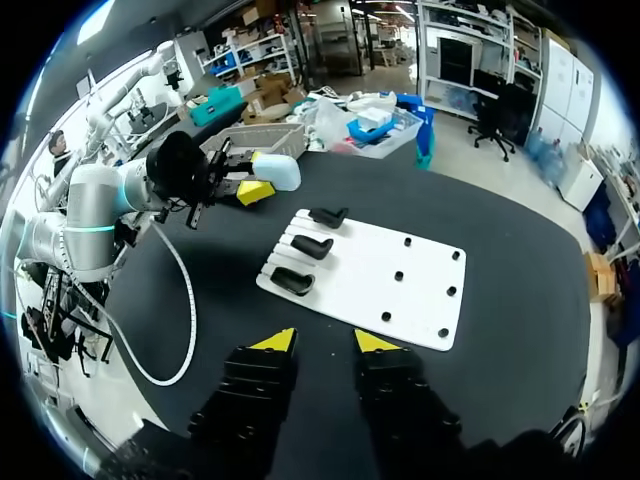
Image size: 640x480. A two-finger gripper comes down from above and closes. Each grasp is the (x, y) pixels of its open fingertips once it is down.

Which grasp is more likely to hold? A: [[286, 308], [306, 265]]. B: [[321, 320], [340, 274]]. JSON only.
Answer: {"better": "A", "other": "misses"}

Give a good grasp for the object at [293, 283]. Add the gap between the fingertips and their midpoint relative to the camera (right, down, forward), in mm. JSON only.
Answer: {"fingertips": [[287, 300], [303, 270]], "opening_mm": 50, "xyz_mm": [-41, 48, 291]}

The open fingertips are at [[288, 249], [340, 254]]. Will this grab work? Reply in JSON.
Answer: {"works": true}

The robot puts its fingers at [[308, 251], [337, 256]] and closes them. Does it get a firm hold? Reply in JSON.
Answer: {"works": false, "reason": "finger_hits_object"}

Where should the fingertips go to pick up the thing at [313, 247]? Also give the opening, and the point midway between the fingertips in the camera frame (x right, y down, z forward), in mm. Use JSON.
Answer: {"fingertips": [[306, 264], [319, 239]], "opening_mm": 47, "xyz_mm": [-17, 1, 318]}

